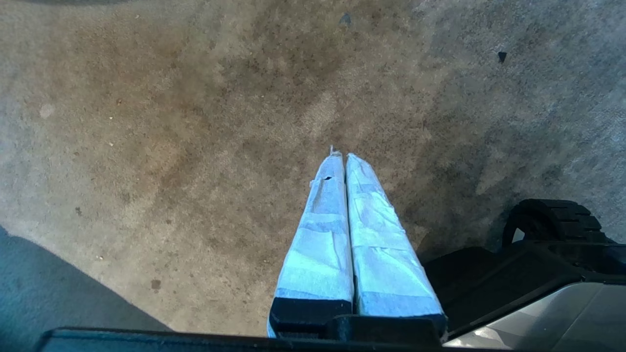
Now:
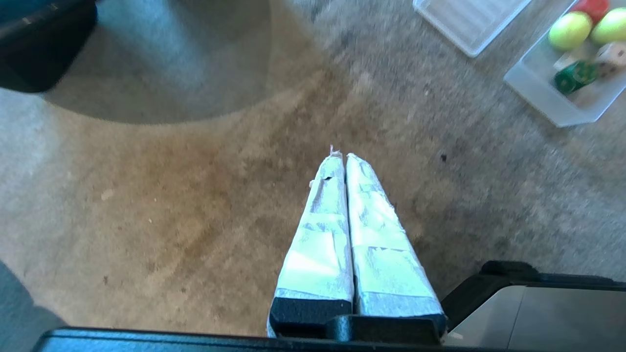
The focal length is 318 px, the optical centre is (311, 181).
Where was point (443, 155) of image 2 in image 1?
[502, 52]
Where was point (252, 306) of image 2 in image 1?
[247, 237]
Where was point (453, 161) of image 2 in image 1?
[514, 61]
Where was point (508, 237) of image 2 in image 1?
[562, 165]
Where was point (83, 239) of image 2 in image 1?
[36, 166]
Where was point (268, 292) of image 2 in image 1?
[265, 224]
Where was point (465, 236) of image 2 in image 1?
[507, 163]
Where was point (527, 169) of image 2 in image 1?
[621, 73]
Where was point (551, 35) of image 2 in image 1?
out of view
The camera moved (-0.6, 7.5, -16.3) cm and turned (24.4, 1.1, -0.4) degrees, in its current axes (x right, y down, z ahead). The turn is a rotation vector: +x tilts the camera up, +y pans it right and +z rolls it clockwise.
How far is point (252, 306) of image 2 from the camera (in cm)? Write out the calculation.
In image 1: (247, 237)
Lens distortion: small
With the camera's turn undone = (247, 237) rotated by (-24.4, -1.1, 0.4) degrees = (226, 399)
Parallax in y = 399 − 306 = 93 px
Pixels from centre = 399 − 181 = 218 px
Depth = (focal length × move down − pixels from centre × move ahead) ÷ parallax = (318 × 7.5 − 218 × (-16.3)) ÷ 93 = (2385 − (-3553.4)) ÷ 93 = 5938.4 ÷ 93 = 63.9 cm
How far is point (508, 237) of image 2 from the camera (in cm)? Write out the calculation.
In image 1: (562, 165)
Lens distortion: small
With the camera's turn undone = (562, 165) rotated by (-24.4, -1.1, 0.4) degrees = (570, 307)
Parallax in y = 307 − 237 = 70 px
Pixels from centre = 307 − 181 = 126 px
Depth = (focal length × move down − pixels from centre × move ahead) ÷ parallax = (318 × 7.5 − 126 × (-16.3)) ÷ 70 = (2385 − (-2053.8)) ÷ 70 = 4438.8 ÷ 70 = 63.4 cm
